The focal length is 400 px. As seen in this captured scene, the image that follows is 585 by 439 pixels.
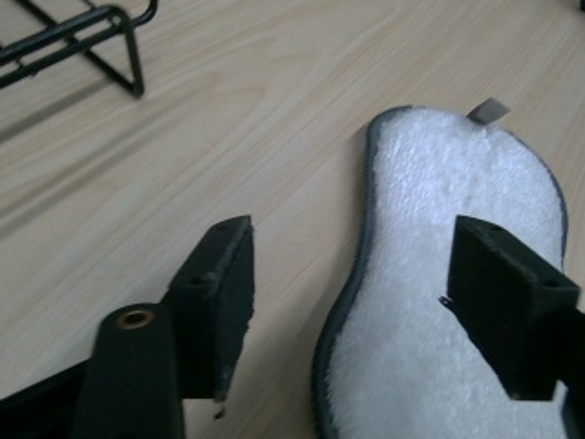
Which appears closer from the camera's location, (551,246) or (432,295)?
(432,295)

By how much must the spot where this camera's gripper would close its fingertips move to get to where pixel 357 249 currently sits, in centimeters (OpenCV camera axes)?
(0.9, 0.5, 4.6)

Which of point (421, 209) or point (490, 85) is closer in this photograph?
point (421, 209)

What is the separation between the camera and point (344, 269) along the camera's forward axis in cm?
15.4

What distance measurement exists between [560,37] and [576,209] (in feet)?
0.49

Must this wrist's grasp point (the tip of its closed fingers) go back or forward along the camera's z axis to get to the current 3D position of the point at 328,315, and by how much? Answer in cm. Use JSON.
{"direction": "forward", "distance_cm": 3.0}

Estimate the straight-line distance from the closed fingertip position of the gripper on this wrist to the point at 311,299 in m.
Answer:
0.04

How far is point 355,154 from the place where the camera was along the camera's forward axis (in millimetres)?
182

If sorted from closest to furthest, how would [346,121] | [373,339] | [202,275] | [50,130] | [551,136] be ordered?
1. [202,275]
2. [373,339]
3. [50,130]
4. [346,121]
5. [551,136]

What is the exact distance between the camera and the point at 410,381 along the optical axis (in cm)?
13.1

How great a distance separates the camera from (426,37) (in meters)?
0.23

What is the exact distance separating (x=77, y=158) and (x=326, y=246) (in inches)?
4.05

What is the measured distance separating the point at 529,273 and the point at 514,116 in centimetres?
17.9

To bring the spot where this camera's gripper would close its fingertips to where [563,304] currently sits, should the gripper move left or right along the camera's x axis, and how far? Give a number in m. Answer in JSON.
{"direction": "right", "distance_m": 0.030}

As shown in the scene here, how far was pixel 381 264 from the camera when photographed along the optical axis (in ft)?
0.50

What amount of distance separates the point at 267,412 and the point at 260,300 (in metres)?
0.04

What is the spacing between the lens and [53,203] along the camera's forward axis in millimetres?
149

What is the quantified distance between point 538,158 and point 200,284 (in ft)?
0.64

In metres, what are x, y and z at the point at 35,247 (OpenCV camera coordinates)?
(-0.088, 0.010, 0.141)

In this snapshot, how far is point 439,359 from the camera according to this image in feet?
0.44

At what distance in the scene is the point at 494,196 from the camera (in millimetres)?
176

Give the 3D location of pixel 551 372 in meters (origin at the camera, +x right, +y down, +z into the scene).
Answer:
(0.047, 0.028, 0.068)

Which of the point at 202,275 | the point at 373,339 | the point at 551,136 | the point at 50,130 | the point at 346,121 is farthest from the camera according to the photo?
the point at 551,136

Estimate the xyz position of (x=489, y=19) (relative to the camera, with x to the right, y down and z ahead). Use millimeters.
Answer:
(133, -135, 258)

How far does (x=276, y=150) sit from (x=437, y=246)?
0.08m

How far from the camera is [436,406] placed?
0.13m
